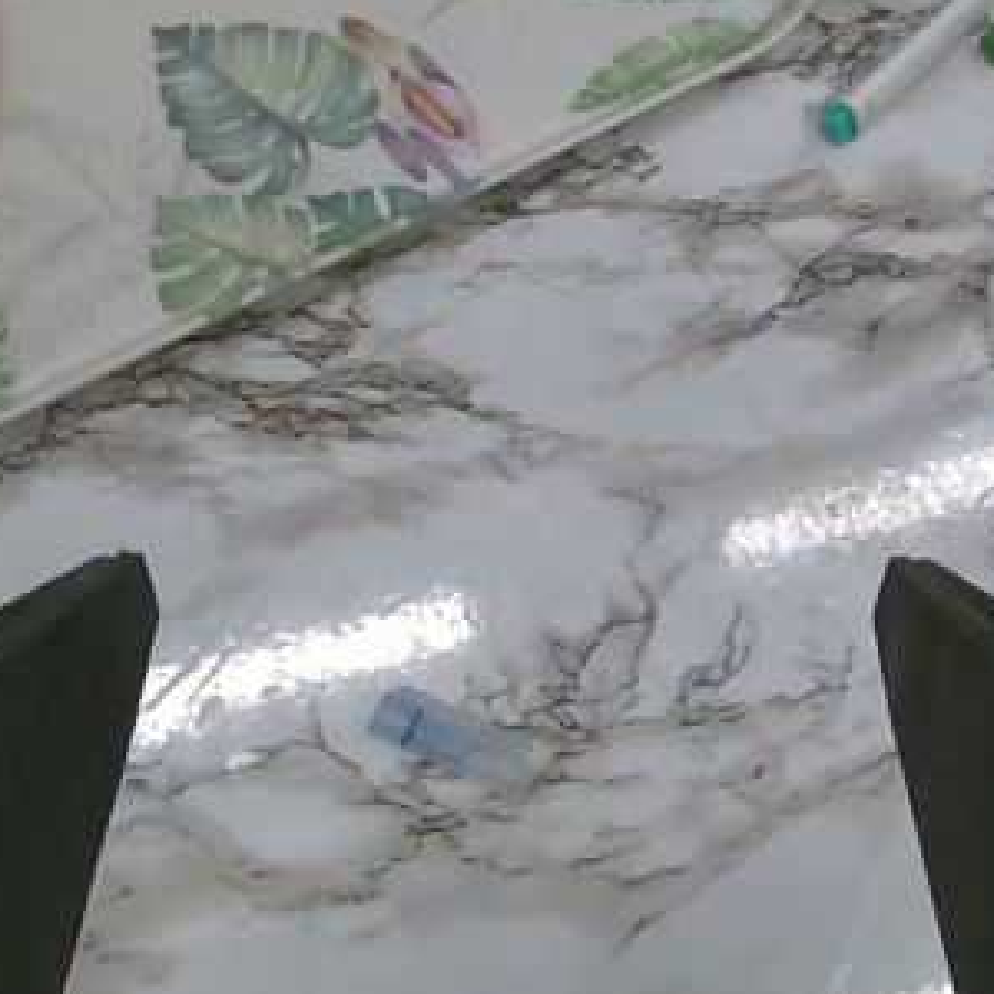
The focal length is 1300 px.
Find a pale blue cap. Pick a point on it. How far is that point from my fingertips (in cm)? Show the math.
Where the fingertips would meet: at (513, 587), depth ≈ 14.9 cm
Pale blue cap: at (448, 740), depth ≈ 33.6 cm
Forward = object depth − fingertip depth = 33.6 − 14.9 = 18.7 cm
Right of the fingertips ≈ -2.5 cm
Down from the fingertips ≈ 6.3 cm
Distance = √(forward² + right² + down²) = √(18.7² + (-2.5)² + 6.3²) = 19.9 cm
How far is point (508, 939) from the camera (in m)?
0.33
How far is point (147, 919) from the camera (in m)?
0.33
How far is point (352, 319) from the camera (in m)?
0.37
